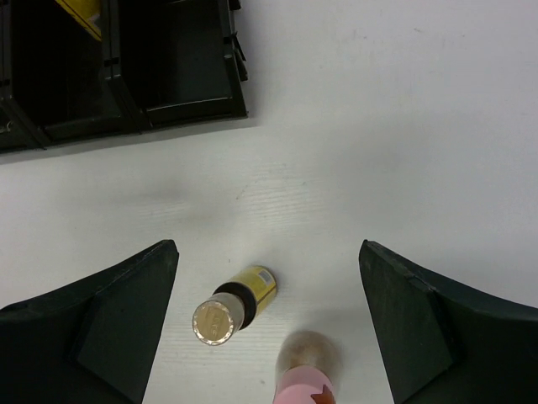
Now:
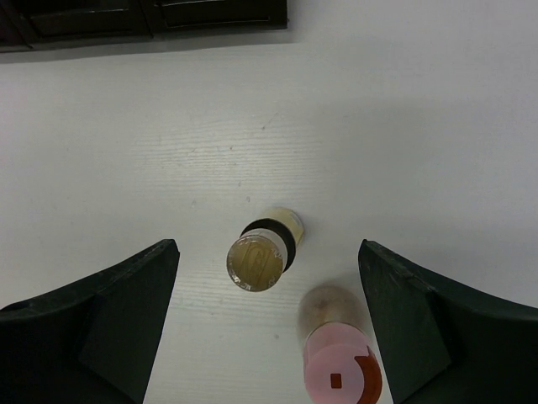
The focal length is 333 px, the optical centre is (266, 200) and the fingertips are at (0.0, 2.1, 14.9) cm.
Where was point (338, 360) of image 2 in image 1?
[298, 398]
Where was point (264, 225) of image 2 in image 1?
[227, 289]
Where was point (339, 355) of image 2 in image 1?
[300, 394]
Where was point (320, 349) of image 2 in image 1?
[286, 389]
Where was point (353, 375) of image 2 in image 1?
out of view
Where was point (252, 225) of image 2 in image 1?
[219, 288]
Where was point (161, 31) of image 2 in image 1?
[147, 129]
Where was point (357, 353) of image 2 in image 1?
[314, 391]
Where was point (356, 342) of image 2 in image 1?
[316, 384]
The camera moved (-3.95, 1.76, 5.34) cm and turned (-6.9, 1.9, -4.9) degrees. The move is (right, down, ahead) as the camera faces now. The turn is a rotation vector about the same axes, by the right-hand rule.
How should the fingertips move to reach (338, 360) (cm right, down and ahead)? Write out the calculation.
Match in image 1: (298, 398)
Lens distortion: small
With the camera's turn undone = (298, 398) rotated by (6.9, -1.9, 4.9) degrees = (271, 348)
Parallax in x = 271 - 338 = -67 px
Pixels from centre = 271 - 266 = 5 px
Depth = (focal length × move right - pixels from centre × move ahead) / parallax = (333 × (-3.95) - 5 × 5.34) / (-67) = (-1315.35 - 26.7) / (-67) = -1342.05 / (-67) = 20.0 cm
Right of the camera ≈ 4.4 cm
Down from the camera ≈ 9.8 cm
Offset = (right, down, depth) - fingertips = (4.4, 9.8, 20.0) - (0.0, 2.1, 14.9) = (4.4, 7.7, 5.1) cm
Would the fingertips close on that exact spot? no
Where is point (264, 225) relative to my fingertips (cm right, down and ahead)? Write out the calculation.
Match in image 1: (227, 289)
Lens distortion: small
With the camera's turn undone = (227, 289) rotated by (6.9, -1.9, 4.9) degrees = (211, 244)
Parallax in x = 211 - 264 = -53 px
Pixels from centre = 211 - 266 = -55 px
Depth = (focal length × move right - pixels from centre × move ahead) / parallax = (333 × (-3.95) - (-55) × 5.34) / (-53) = (-1315.35 - (-293.7)) / (-53) = -1021.65 / (-53) = 19.3 cm
Right of the camera = (x - centre x) × depth / focal length = (264 - 266) × 19.3 / 333 = -0.1 cm
Down from the camera = (y - centre y) × depth / focal length = (225 - 200) × 19.3 / 333 = 1.4 cm
Offset = (right, down, depth) - fingertips = (-0.1, 1.4, 19.3) - (0.0, 2.1, 14.9) = (-0.1, -0.7, 4.4) cm
Would the fingertips close on that exact spot? no
